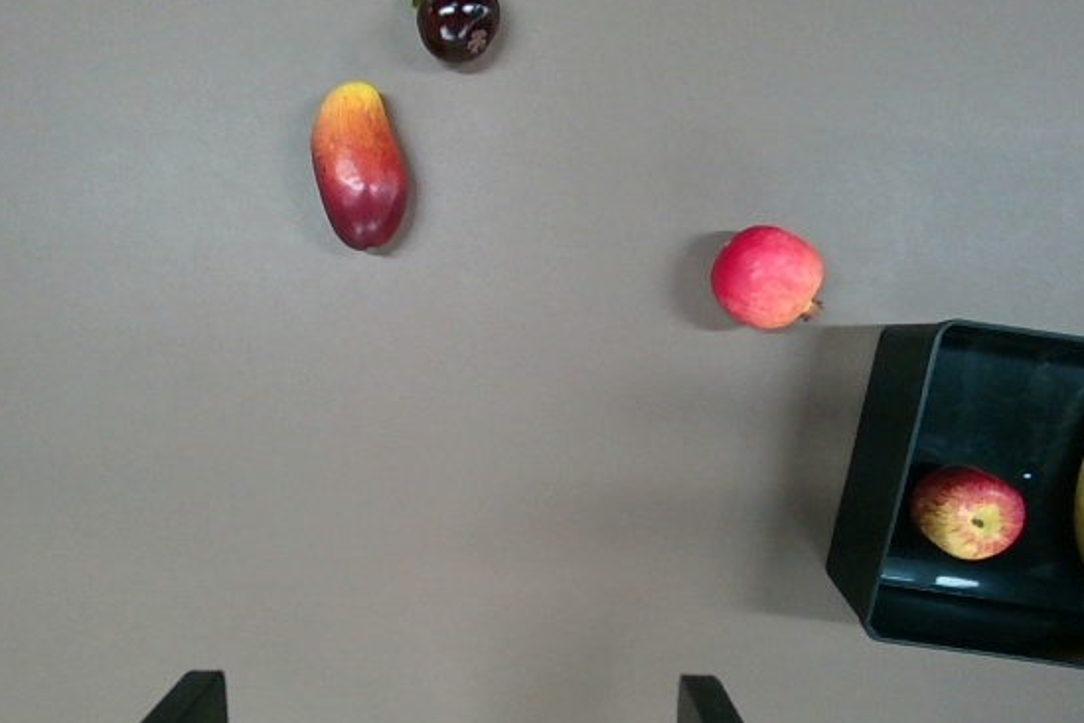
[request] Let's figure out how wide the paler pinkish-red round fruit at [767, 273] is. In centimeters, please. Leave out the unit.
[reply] 7.9
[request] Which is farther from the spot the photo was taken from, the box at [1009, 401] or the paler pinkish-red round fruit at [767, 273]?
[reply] box
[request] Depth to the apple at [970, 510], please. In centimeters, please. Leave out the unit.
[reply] 58.7
